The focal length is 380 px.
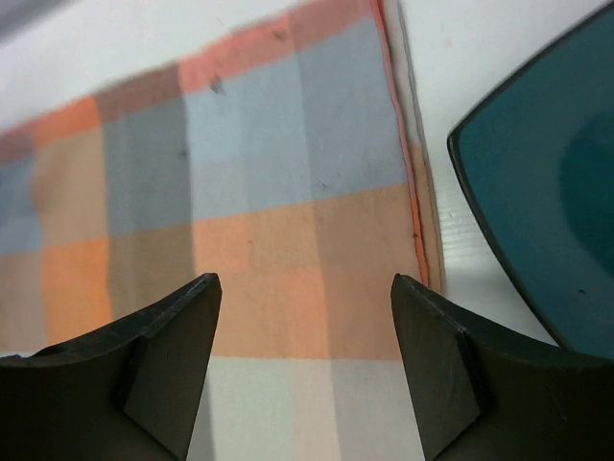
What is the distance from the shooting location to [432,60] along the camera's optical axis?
0.738ft

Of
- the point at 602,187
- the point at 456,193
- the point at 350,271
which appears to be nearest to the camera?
the point at 602,187

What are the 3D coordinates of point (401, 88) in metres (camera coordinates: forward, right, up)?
(0.231, 0.060, 0.086)

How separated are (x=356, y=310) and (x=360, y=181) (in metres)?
0.081

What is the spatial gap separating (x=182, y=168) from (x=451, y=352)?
0.265 m

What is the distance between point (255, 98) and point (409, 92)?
111 millimetres

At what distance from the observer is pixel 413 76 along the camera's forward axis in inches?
9.01

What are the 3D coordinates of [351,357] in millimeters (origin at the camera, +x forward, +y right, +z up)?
(237, 30, -81)

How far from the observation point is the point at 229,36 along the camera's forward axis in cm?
29.0

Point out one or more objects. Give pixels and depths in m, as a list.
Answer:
- teal plate (547,192): 0.182 m

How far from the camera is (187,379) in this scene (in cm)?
11.2

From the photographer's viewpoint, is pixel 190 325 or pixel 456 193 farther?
pixel 456 193

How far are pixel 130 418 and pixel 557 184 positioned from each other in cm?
19.8

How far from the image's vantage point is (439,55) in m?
0.223

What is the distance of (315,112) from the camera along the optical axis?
255mm

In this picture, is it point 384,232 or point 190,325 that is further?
point 384,232

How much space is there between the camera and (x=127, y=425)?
0.251 ft

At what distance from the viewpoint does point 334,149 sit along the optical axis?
0.812 ft
